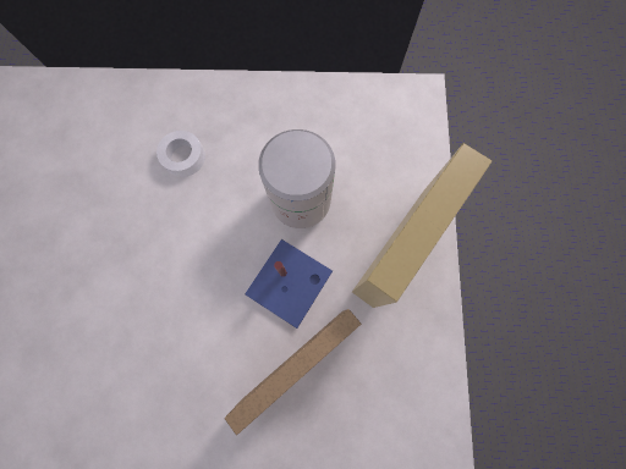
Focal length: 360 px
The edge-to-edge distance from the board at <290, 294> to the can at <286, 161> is 18mm.
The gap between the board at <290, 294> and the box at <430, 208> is 31mm.
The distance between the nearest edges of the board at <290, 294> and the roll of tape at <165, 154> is 142mm.
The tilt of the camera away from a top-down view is 14 degrees.
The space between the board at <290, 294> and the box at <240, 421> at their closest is 18mm.
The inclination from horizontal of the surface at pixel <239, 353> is 0 degrees.
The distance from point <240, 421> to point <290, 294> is 140mm.
